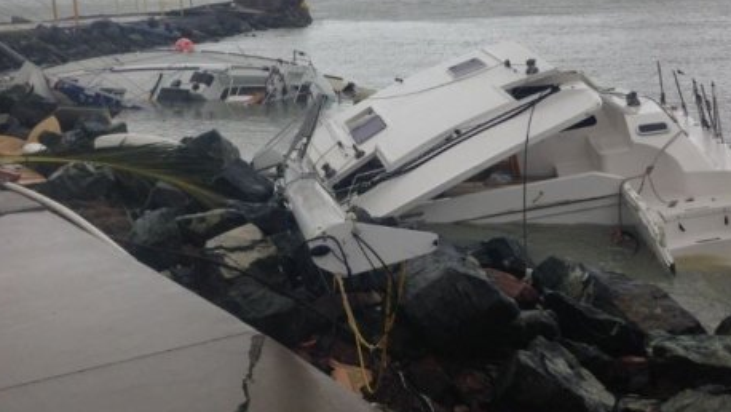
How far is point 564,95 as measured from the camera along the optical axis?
12.0 metres

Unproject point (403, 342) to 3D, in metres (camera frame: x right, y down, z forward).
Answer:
(0.24, 0.88, 6.10)

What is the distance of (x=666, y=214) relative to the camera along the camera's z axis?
10982 mm

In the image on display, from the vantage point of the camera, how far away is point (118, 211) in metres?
8.65

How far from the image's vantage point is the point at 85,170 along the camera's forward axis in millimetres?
9140

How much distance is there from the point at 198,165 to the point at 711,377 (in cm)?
581

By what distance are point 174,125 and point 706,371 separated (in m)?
17.8

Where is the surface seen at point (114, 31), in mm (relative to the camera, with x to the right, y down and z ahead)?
(-10511, -7311, 39344)

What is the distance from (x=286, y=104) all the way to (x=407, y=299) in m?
18.9

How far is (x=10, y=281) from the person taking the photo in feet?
17.5

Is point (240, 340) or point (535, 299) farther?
point (535, 299)

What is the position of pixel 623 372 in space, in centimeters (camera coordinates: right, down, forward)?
(173, 112, 643)

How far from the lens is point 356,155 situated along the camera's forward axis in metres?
11.7

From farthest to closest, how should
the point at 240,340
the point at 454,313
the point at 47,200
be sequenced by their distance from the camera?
the point at 47,200
the point at 454,313
the point at 240,340

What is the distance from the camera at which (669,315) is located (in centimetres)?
752

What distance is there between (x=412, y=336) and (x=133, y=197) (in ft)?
14.1

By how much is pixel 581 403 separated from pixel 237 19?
48270 mm

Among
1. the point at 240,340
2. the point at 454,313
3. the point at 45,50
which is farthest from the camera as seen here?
the point at 45,50

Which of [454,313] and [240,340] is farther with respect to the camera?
[454,313]

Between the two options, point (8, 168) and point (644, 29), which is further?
point (644, 29)

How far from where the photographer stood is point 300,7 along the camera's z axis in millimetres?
55854

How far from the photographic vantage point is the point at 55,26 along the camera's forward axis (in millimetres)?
38871

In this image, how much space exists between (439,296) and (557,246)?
592 centimetres
